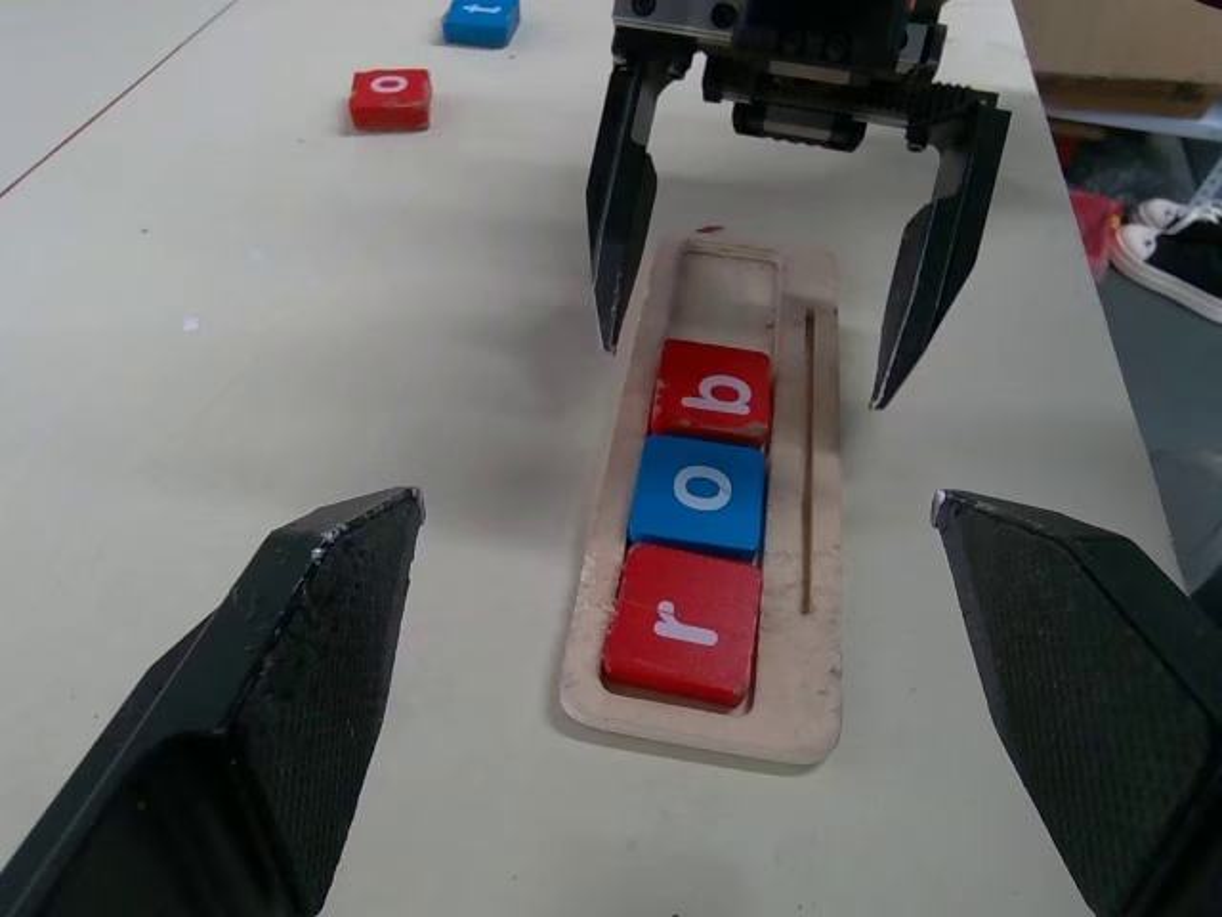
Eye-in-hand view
deeper object, the blue tile seen at (697,497) vs the wooden tray	wooden tray
the blue tile seen at (697,497) aperture needed (cm)	3.0
the wooden tray physical width (cm)	5.6
real distance the wooden tray seen at (766,300) to the blue tile seen at (697,497) (cm)	8.5
